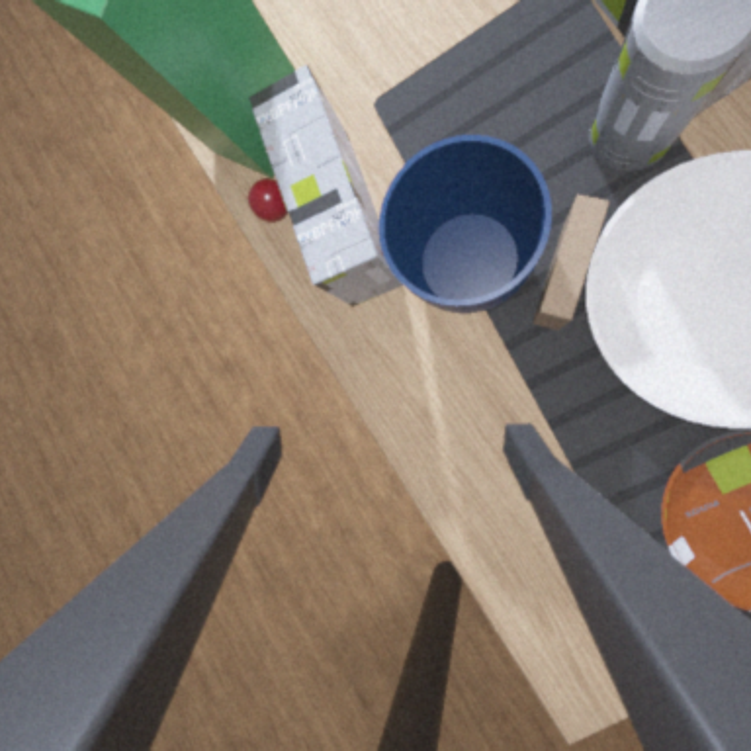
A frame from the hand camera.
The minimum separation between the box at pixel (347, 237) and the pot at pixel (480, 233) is 6 mm.
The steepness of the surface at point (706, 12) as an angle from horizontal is 0 degrees.
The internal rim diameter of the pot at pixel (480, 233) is 108 mm.
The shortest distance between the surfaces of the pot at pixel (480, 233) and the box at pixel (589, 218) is 13 mm.
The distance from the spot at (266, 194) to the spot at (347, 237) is 130 mm.
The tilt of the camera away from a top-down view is 16 degrees.
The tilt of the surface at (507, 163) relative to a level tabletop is 87 degrees.
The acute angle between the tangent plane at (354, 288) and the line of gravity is 0 degrees.
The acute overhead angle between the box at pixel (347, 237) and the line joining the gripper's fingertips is 71 degrees.
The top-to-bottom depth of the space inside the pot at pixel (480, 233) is 96 mm.
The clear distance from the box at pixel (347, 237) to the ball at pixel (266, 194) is 18 mm.
